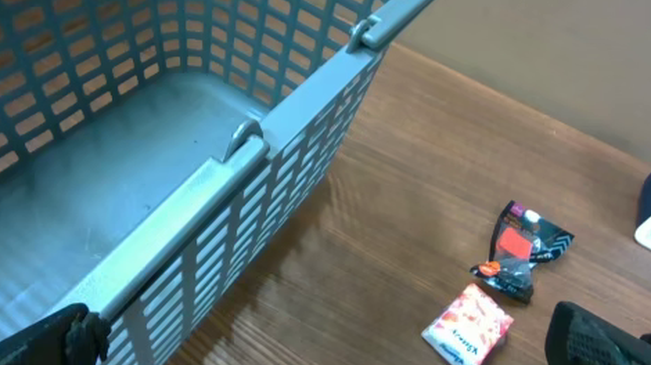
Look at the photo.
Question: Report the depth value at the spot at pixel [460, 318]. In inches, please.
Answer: roughly 16.5 inches

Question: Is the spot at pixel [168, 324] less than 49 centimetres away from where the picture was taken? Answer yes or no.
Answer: yes

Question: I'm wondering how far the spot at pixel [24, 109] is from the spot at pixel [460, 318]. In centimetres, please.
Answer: roughly 44.2 centimetres

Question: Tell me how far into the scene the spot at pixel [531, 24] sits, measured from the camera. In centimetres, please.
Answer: roughly 61.9 centimetres

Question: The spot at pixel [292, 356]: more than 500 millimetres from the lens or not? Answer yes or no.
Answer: no

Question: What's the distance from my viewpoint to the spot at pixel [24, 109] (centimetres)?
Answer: roughly 40.0 centimetres

